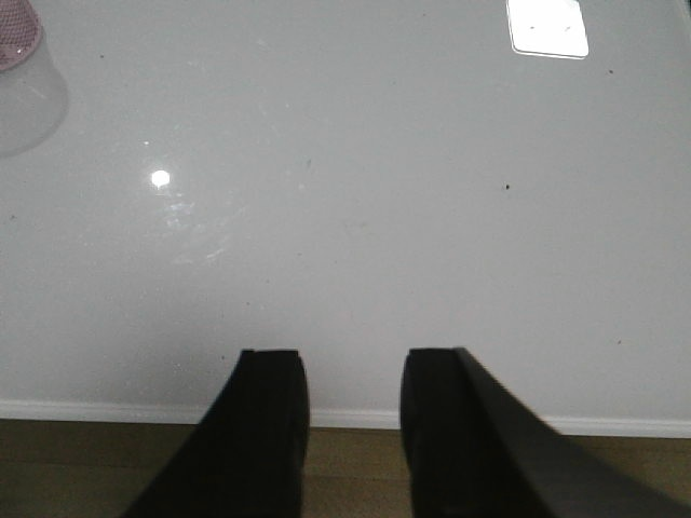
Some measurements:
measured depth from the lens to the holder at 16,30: 392 mm
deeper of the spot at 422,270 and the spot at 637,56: the spot at 637,56
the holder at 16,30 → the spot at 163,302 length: 236 mm
